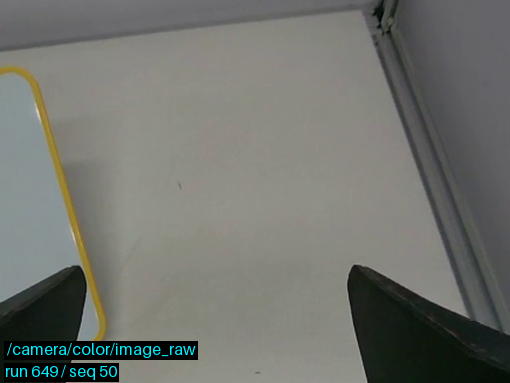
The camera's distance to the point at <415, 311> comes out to 105 millimeters.
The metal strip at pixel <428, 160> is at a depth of 599 millimeters.
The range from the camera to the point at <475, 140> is 557 millimeters.
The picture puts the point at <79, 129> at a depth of 609 millimeters.
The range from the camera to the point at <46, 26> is 694 millimeters.
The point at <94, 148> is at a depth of 590 millimeters.
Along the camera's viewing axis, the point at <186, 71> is 664 millimeters out.
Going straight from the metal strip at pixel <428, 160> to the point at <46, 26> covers 590 millimeters.
